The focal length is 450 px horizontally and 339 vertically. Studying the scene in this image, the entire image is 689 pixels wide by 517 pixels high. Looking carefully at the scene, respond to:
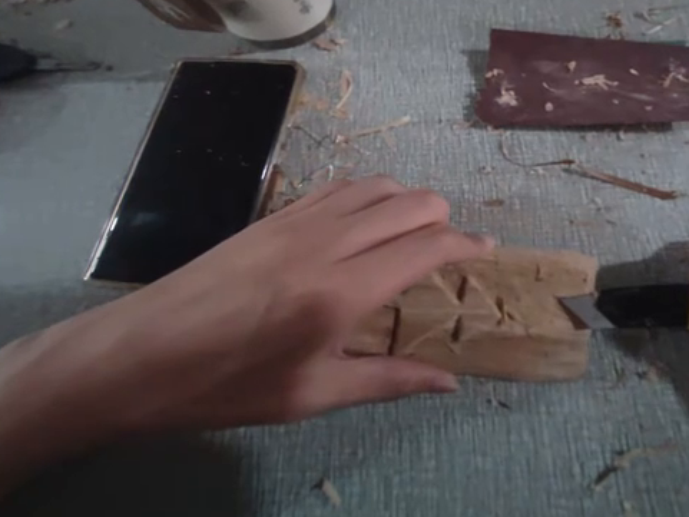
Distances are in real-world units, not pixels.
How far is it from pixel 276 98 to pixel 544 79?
14.6cm

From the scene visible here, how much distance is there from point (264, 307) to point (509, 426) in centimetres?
12.6

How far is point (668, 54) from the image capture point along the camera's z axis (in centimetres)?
17.7

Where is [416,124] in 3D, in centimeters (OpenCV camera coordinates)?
(3.6, -9.3, 22.7)

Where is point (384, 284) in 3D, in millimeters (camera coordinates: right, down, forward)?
(14, 11, 161)

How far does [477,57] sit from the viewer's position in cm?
21.7

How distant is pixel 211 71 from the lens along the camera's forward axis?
0.829 feet

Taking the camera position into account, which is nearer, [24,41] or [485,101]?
[485,101]

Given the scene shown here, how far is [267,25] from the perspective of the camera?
224mm

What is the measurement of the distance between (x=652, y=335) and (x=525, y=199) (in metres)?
0.094

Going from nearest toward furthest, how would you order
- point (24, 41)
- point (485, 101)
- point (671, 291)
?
point (671, 291) < point (485, 101) < point (24, 41)

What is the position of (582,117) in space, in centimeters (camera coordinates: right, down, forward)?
(11.4, -8.8, 19.0)

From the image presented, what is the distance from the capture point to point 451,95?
221 millimetres

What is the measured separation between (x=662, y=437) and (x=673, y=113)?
0.184 meters

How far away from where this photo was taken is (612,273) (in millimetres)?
197

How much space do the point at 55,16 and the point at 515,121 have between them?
316mm

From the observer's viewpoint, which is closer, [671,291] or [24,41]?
[671,291]

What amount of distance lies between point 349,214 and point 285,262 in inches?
1.24

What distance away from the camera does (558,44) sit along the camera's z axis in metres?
0.191

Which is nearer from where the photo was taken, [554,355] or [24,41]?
[554,355]

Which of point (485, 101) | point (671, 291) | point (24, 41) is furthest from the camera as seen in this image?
point (24, 41)

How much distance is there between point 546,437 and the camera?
20.6cm

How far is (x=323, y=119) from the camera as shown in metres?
0.242
